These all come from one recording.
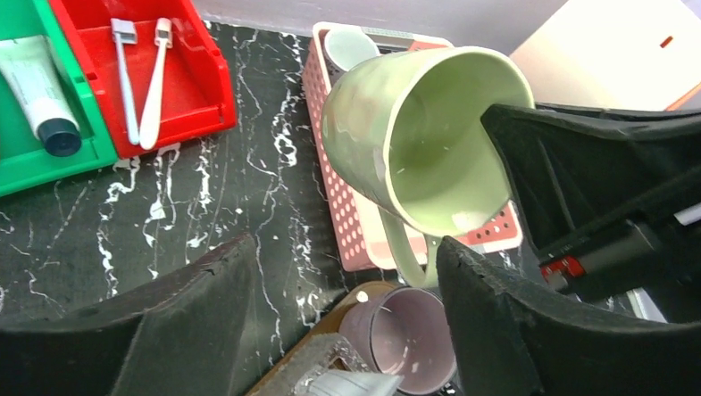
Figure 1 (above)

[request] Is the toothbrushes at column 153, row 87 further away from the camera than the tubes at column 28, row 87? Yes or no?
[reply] Yes
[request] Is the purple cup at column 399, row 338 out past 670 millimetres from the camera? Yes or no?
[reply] No
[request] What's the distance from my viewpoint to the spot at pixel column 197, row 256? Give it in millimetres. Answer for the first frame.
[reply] 386 millimetres
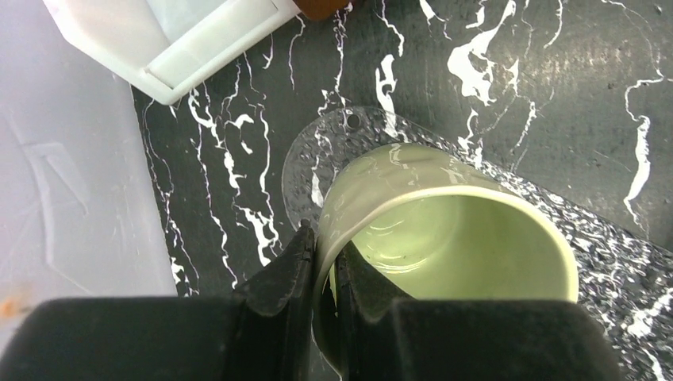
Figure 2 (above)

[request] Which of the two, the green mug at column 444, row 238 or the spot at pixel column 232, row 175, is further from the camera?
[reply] The spot at pixel column 232, row 175
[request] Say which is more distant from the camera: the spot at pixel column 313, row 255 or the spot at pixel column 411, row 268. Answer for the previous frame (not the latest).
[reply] The spot at pixel column 313, row 255
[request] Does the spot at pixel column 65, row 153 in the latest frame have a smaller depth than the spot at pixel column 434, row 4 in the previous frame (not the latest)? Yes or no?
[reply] Yes
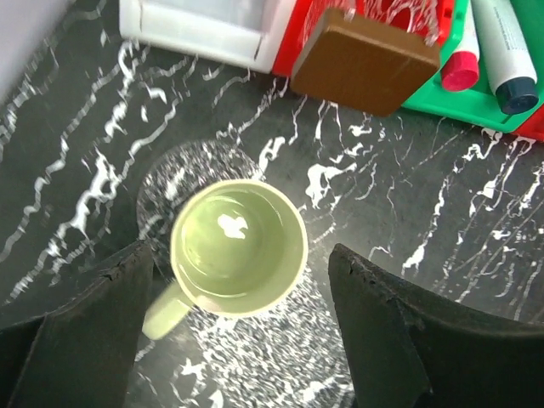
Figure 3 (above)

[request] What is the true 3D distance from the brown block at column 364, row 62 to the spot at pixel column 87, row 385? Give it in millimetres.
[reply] 218 millimetres
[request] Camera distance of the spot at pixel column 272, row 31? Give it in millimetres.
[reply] 275 millimetres
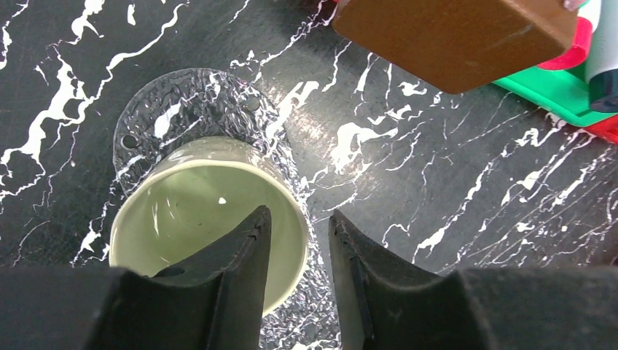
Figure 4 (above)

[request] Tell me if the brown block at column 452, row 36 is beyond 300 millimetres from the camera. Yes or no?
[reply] No
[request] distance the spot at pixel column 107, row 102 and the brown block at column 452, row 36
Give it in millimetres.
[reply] 197 millimetres
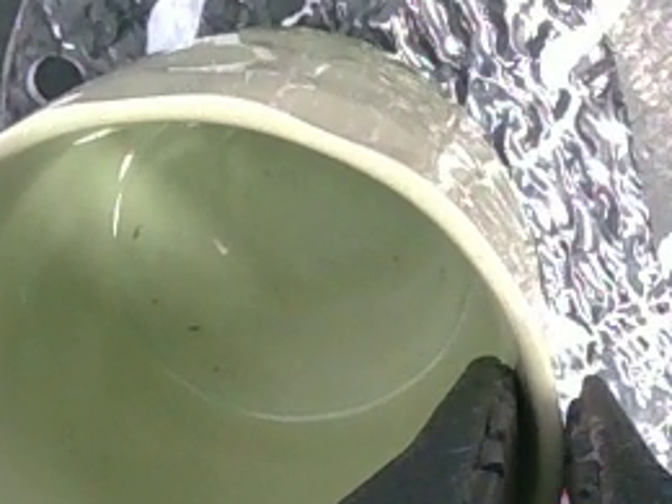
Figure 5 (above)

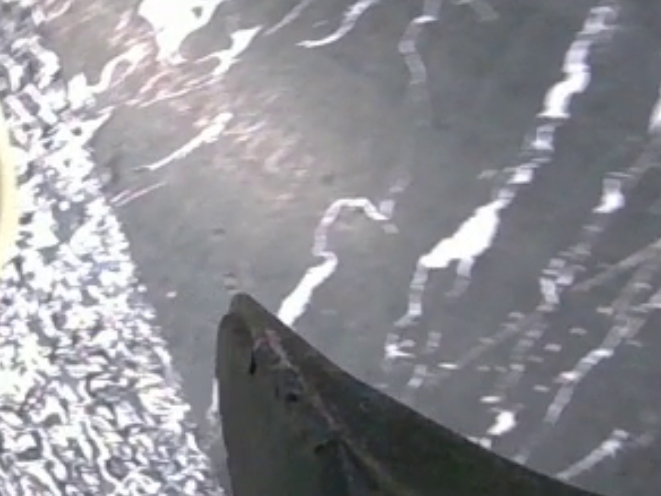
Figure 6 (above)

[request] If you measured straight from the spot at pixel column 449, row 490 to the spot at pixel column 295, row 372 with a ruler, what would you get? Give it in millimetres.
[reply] 32 millimetres
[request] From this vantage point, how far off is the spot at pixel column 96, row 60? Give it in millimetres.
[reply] 269 millimetres
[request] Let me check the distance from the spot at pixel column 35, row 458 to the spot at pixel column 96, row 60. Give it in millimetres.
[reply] 123 millimetres
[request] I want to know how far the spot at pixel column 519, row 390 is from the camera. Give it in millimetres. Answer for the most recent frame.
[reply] 359 millimetres
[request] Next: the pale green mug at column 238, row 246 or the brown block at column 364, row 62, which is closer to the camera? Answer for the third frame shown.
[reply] The brown block
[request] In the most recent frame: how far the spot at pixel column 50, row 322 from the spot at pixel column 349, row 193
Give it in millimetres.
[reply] 100 millimetres
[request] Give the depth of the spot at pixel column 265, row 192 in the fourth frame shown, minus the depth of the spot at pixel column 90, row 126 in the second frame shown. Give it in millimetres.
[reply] -34 millimetres
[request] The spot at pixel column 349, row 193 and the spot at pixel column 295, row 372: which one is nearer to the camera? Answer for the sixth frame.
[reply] The spot at pixel column 295, row 372
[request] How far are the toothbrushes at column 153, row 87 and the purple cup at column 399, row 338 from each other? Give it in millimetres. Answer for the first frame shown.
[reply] 352 millimetres
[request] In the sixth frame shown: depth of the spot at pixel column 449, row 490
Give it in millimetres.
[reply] 80 millimetres
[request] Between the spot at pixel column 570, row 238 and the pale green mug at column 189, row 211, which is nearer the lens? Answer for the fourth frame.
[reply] The pale green mug at column 189, row 211
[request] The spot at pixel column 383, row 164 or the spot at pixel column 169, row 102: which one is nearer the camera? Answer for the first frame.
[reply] The spot at pixel column 383, row 164
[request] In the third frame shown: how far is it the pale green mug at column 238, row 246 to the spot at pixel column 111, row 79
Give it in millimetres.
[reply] 173 millimetres
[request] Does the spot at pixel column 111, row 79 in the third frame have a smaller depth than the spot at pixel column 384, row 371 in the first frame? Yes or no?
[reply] Yes
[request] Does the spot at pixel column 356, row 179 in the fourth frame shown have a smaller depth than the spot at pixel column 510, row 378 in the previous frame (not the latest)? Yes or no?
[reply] No
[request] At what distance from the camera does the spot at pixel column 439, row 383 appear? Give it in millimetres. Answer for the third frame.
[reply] 67 millimetres
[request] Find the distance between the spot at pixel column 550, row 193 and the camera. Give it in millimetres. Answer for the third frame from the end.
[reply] 303 millimetres
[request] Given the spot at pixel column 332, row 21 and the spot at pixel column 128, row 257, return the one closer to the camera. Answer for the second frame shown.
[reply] The spot at pixel column 332, row 21
